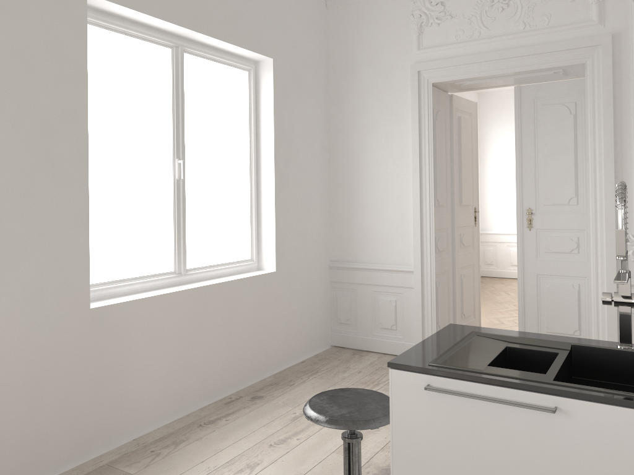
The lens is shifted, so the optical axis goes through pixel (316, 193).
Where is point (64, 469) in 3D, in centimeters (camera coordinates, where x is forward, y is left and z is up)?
(291, 134, -147)

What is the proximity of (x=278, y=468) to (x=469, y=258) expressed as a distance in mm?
3260

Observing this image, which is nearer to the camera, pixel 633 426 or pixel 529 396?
pixel 633 426

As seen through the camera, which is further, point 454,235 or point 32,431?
point 454,235

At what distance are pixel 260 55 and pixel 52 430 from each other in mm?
2988

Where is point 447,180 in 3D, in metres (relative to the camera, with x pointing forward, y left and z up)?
(5.18, -1.24, 0.12)

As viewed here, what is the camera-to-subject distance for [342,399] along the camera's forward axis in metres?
2.29

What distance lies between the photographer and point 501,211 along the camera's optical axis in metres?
9.54

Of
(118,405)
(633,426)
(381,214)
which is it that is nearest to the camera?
(633,426)

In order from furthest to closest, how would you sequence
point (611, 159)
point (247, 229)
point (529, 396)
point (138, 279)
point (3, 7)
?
point (247, 229), point (611, 159), point (138, 279), point (3, 7), point (529, 396)

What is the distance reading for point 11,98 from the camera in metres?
2.71

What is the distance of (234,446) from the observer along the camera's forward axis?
3.15m

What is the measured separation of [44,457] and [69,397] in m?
0.30

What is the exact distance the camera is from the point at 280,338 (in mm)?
4574

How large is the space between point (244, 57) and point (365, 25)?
1294 mm

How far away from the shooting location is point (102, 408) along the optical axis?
311 cm

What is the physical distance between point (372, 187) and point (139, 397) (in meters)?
2.69

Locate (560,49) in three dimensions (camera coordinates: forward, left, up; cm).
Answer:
(416, -185, 110)

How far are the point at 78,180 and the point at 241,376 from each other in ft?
6.51

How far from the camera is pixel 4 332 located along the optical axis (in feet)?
8.71

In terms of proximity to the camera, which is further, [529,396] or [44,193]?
[44,193]

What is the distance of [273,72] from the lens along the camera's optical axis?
4565 mm

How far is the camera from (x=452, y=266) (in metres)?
5.26
